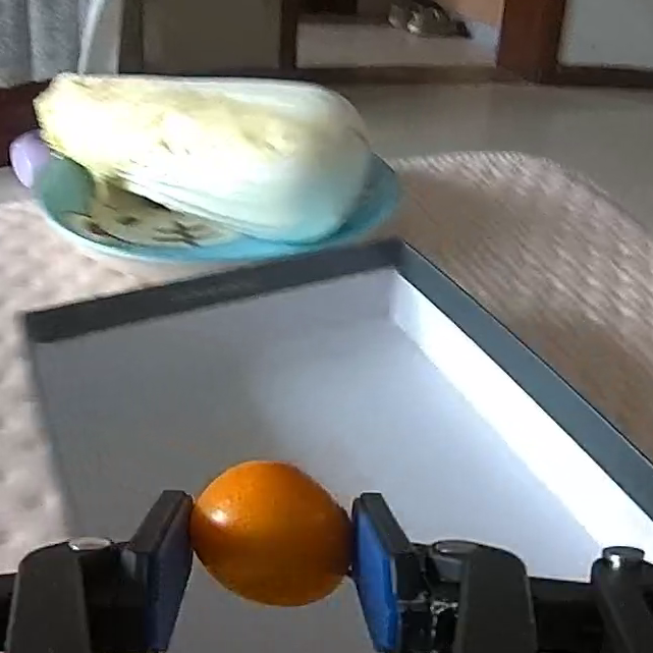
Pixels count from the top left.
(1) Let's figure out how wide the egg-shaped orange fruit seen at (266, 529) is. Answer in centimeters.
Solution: 3.1 centimeters
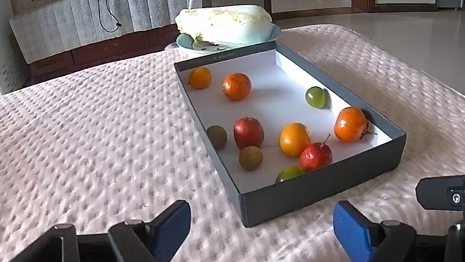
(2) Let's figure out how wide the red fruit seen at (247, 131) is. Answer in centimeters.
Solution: 3.2 centimeters
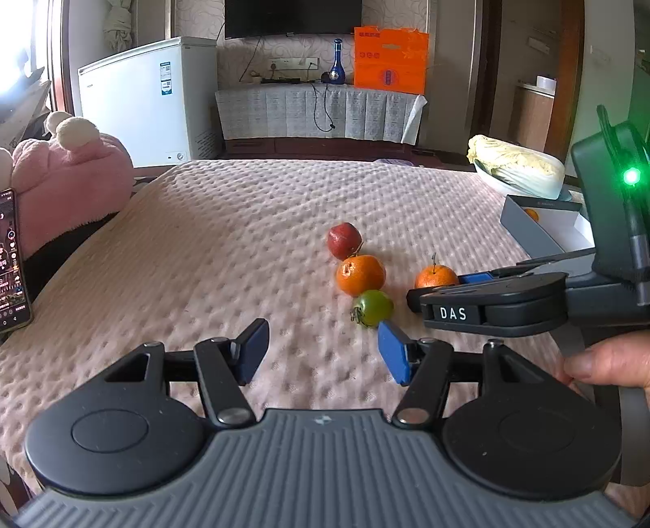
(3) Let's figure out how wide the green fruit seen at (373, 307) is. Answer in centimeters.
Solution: 3.0 centimeters
